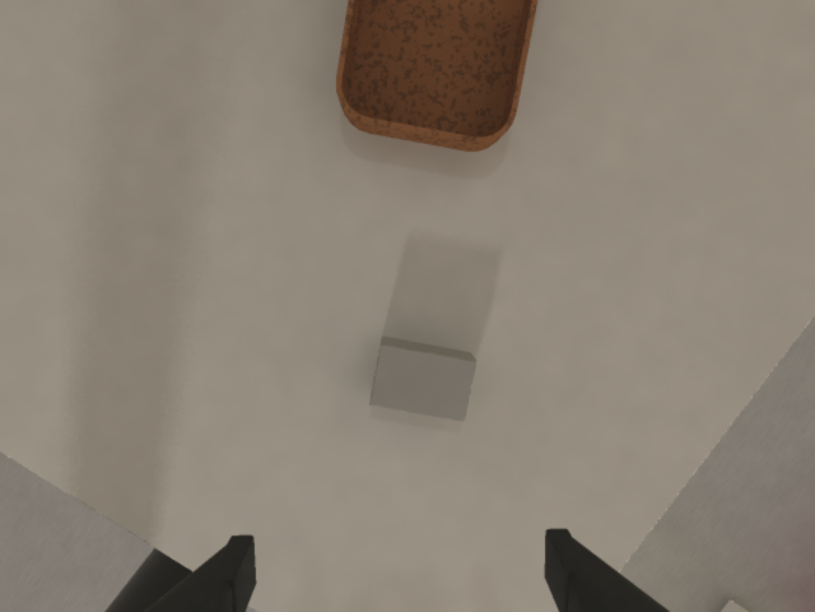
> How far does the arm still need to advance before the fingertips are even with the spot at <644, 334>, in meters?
About 0.202 meters.
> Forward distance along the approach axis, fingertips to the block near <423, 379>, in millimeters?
About 172 millimeters.
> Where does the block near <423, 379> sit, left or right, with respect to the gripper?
Right.
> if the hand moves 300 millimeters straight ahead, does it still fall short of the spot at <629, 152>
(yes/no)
No.
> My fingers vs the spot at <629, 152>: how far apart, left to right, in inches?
Right: 5.6 inches.
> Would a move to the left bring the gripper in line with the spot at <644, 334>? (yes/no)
No.
